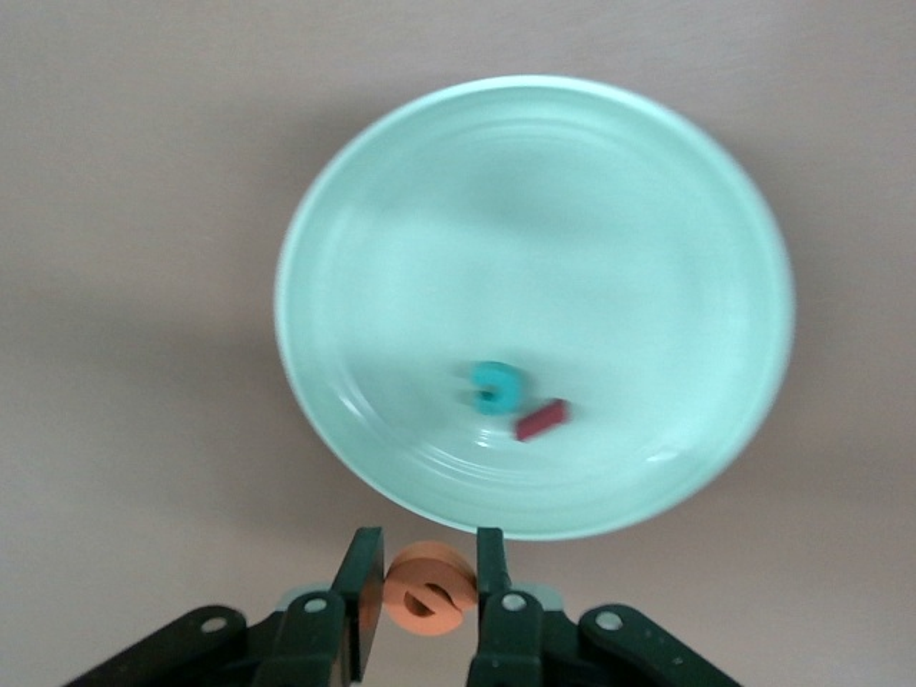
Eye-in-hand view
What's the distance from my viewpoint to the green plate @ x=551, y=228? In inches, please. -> 8.6 inches
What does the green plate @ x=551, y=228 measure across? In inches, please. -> 7.7 inches
